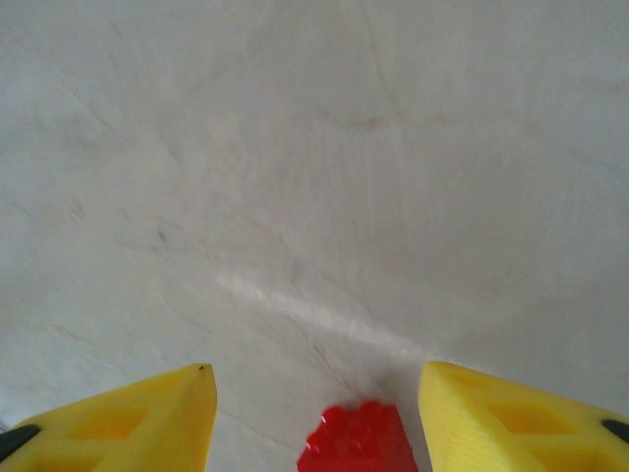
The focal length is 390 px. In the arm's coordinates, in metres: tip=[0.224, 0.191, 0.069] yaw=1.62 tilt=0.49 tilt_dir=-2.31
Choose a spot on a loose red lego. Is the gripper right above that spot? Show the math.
Loose red lego: pixel (356, 447)
Where the gripper would land: (369, 311)
Offset right in the image: about 0.001 m
Offset up in the image: about -0.042 m
Image right, in the arm's axes = (cos(yaw), sin(yaw)) = (cos(1.62), sin(1.62)) = (-0.049, 0.999)
Image up, in the arm's axes = (-sin(yaw), cos(yaw)) = (-0.999, -0.049)
Move = offset right * image right + offset up * image up = 0.001 * (-0.049, 0.999) + (-0.042) * (-0.999, -0.049) = (0.042, 0.003) m
Goal = tip + move = (0.224, 0.191) + (0.042, 0.003) = (0.266, 0.194) m
Distance to move = sqrt(0.042^2 + 0.003^2) = 0.042 m
Lined up (within 0.02 m)? 0.042 >= 0.02, so no
